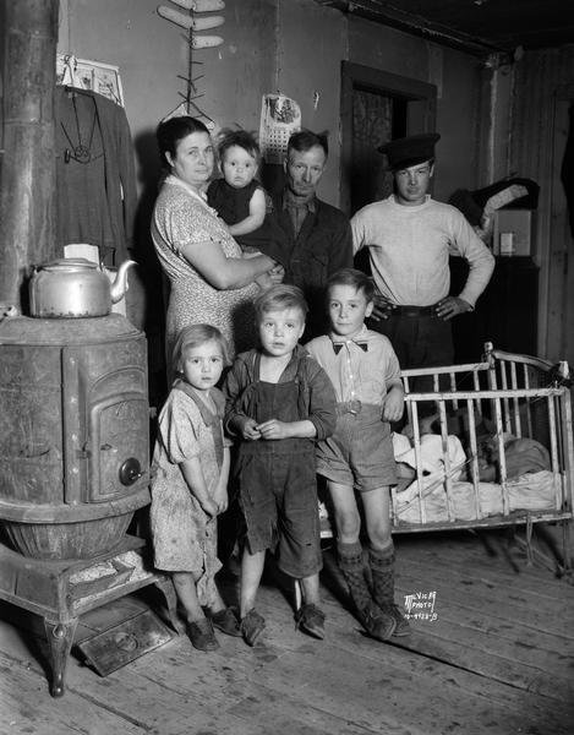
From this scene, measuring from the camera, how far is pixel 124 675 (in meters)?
2.90

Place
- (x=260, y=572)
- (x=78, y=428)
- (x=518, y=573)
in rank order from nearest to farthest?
(x=78, y=428) < (x=260, y=572) < (x=518, y=573)

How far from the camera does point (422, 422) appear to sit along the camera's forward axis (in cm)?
403

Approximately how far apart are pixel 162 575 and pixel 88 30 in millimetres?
2451

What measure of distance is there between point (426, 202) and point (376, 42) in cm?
178

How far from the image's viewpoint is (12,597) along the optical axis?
288 cm

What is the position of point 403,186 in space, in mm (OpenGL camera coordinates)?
(595, 924, -4457)

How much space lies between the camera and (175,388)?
3.03 metres

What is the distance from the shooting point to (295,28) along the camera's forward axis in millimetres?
5121

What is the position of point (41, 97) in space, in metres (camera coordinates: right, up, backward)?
(-0.87, 0.95, -3.06)

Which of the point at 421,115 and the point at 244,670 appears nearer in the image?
the point at 244,670

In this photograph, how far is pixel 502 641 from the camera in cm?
316

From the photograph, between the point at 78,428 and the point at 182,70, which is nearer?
the point at 78,428

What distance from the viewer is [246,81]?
189 inches

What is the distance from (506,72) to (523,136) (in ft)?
1.71

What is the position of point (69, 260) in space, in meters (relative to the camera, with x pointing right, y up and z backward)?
(-0.71, 0.35, -2.83)

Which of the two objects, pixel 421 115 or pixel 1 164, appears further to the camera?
pixel 421 115

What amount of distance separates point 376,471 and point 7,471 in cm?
131

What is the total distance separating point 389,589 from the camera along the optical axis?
327 cm

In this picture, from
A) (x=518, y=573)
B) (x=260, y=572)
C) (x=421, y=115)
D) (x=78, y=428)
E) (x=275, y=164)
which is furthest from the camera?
(x=421, y=115)

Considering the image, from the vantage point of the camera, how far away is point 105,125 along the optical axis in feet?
12.7

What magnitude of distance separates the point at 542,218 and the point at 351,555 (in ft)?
15.8

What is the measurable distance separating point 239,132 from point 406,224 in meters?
1.23
